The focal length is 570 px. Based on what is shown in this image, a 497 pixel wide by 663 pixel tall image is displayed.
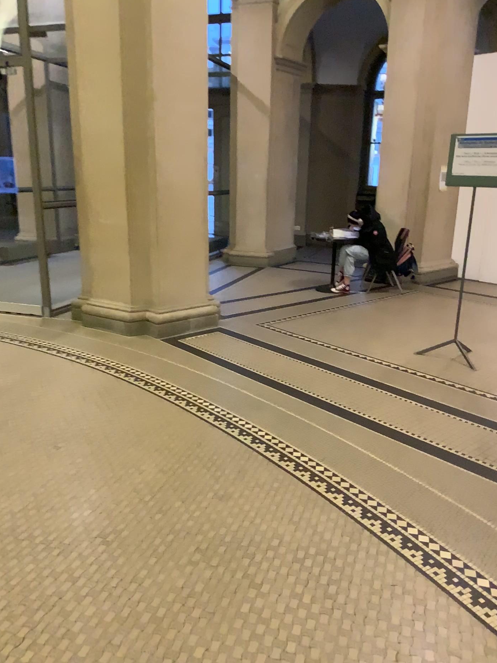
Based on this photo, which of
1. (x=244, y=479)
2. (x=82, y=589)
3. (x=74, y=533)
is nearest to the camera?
(x=82, y=589)

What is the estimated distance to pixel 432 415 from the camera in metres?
3.64

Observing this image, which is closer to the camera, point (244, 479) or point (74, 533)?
point (74, 533)

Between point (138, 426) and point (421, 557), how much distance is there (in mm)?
1800

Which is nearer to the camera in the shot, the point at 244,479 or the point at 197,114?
the point at 244,479

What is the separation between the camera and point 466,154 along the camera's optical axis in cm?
444

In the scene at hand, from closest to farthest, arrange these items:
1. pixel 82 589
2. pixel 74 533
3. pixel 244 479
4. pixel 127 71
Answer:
1. pixel 82 589
2. pixel 74 533
3. pixel 244 479
4. pixel 127 71

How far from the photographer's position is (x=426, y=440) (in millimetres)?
3315

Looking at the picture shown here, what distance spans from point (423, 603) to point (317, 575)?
15.6 inches

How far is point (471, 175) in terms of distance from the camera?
446cm

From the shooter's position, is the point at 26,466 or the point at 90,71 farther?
the point at 90,71

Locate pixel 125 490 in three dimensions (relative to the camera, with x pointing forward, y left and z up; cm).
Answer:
(274, 60, -77)

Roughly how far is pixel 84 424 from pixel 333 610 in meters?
1.96

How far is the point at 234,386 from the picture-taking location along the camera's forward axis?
4.10 m

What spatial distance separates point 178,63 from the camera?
4819 mm

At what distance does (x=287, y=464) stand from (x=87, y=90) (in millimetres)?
3759

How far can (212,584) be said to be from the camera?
2.14 m

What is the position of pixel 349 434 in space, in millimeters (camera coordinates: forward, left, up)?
(3381, -599, -614)

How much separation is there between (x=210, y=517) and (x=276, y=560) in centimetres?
40

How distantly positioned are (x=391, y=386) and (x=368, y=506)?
1.60 meters

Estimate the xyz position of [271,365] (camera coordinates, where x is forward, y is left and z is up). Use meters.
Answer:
(4.55, -0.19, -0.27)

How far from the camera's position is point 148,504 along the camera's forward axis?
8.66ft

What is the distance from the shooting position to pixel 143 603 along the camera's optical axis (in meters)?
2.04
